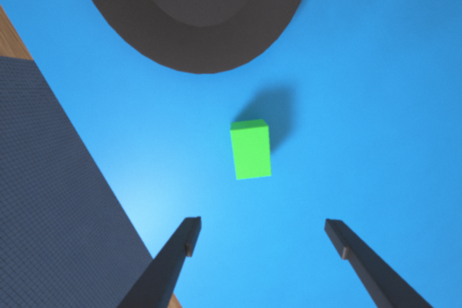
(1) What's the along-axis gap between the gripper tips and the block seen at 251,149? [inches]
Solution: Around 3.2 in forward.
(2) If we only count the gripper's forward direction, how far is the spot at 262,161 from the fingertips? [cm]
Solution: Approx. 8.3 cm.
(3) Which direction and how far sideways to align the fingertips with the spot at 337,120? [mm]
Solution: 88 mm to the right to line up with the spot at 337,120.
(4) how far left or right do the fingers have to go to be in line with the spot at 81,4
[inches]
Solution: Just about 5.7 in to the left.
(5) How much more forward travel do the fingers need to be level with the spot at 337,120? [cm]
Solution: Around 12.7 cm forward.
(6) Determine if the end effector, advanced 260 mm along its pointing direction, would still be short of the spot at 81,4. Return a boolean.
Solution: False
